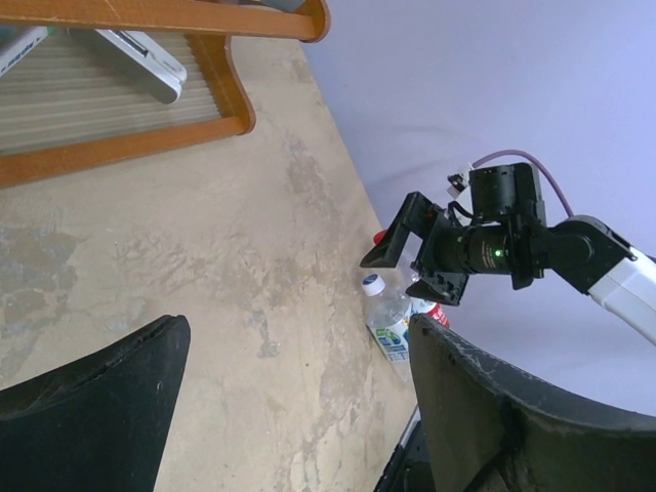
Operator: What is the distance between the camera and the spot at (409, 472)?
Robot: 23.7 in from the camera.
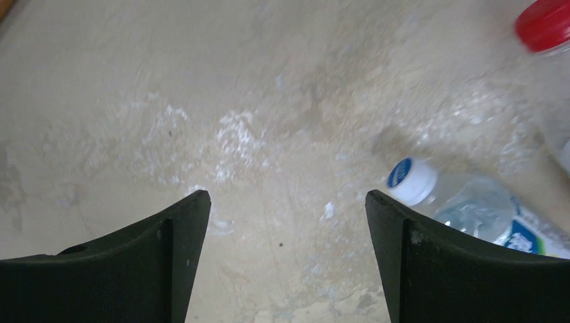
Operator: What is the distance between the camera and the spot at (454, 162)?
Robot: 8.8 in from the camera.
